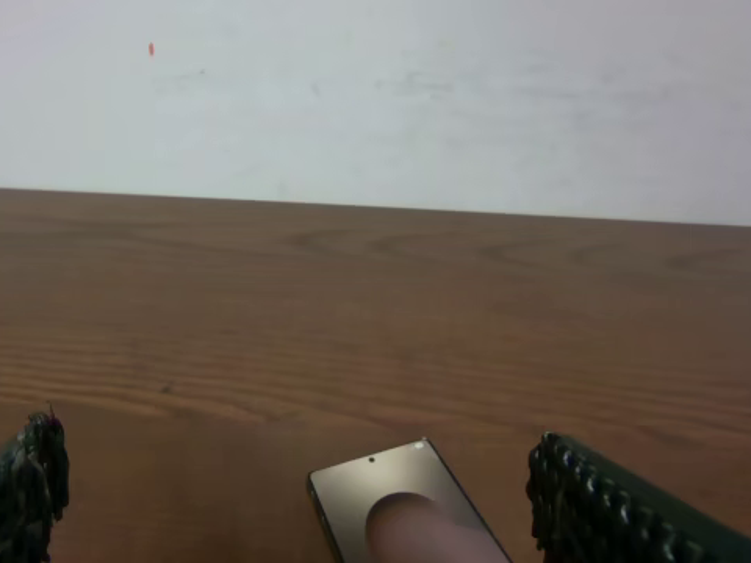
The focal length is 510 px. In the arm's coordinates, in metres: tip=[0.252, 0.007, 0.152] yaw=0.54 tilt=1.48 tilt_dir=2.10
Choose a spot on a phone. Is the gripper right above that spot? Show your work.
Phone: at (396, 510)
Going straight down, the gripper lands: below the picture
Gap right in the picture ≈ 0.052 m
Gap up in the picture ≈ 0.097 m
Picture right, in the arm's axes = (cos(yaw), sin(yaw)) = (cos(0.54), sin(0.54)) = (0.858, 0.514)
Picture up, in the arm's axes = (-sin(yaw), cos(yaw)) = (-0.514, 0.858)
Move = gap right · picture right + gap up · picture up = 0.052 · (0.858, 0.514) + 0.097 · (-0.514, 0.858) = (-0.005, 0.110) m
Target = tip + move = (0.252, 0.007) + (-0.005, 0.110) = (0.247, 0.117) m
Length of the move = √((-0.005)² + 0.110²) = 0.110 m
Lined up (within 0.02 m)? 0.110 ≥ 0.02, so no
